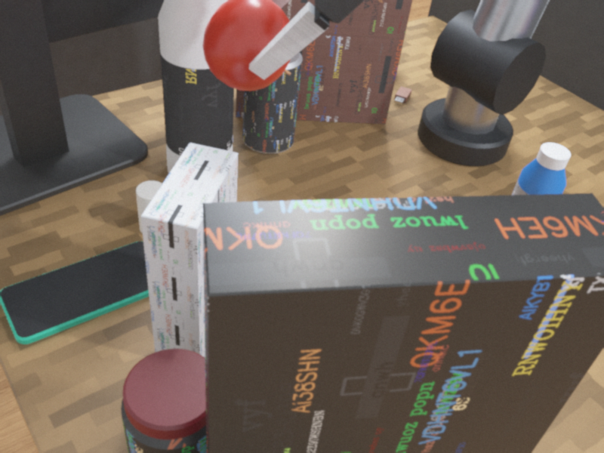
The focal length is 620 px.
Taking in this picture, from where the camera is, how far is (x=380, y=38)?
2.511ft

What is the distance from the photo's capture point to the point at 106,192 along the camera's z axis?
69.0 cm

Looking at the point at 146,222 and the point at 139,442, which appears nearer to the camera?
the point at 139,442

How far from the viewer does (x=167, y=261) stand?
0.448 meters

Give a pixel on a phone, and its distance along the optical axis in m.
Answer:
(75, 293), 0.568 m

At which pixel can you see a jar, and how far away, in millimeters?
(165,403), 391 millimeters

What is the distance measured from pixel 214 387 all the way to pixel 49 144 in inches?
20.71

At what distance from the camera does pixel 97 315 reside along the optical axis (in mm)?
558

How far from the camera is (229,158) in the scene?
481 mm

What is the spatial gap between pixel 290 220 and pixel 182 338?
11.00 inches

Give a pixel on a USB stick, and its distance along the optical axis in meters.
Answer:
(402, 95), 0.895 meters

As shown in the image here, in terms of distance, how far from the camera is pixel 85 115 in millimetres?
780

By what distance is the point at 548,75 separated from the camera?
0.996m

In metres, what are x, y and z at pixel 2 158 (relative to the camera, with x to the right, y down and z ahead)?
(-0.339, -0.077, 0.700)

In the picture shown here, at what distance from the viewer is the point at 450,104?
2.580ft

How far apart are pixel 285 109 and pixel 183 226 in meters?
0.345

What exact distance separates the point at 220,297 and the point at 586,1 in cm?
88.7

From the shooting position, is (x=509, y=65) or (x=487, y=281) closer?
(x=487, y=281)

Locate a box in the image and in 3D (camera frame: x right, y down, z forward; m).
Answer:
(183, 244), at (-0.083, 0.012, 0.432)

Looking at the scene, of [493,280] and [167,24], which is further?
[167,24]

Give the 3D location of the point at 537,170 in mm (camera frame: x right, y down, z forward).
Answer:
(244, -58, 638)
